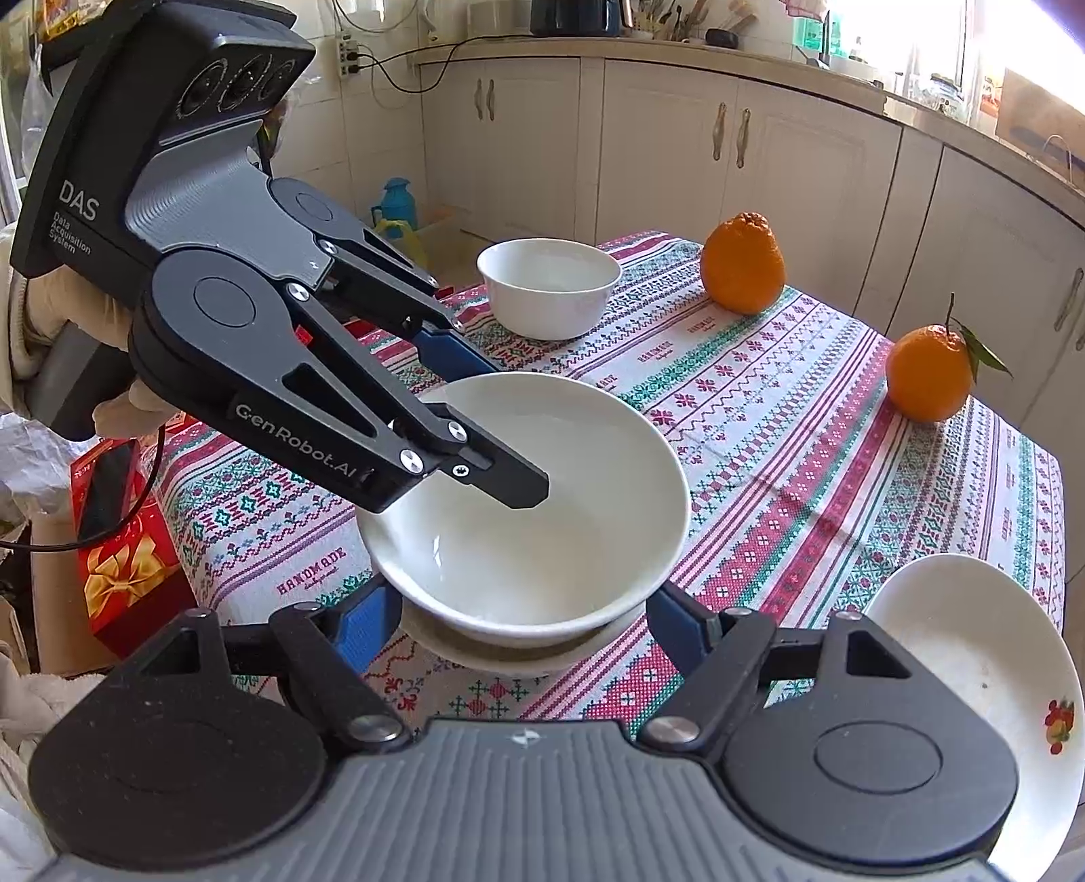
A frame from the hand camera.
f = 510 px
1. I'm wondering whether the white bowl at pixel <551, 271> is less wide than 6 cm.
No.
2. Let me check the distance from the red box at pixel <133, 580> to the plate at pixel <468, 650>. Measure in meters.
It comes to 0.432 m.
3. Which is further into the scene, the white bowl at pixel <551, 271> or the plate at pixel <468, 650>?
It's the white bowl.
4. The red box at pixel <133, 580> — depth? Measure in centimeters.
Estimated at 36.5 cm.
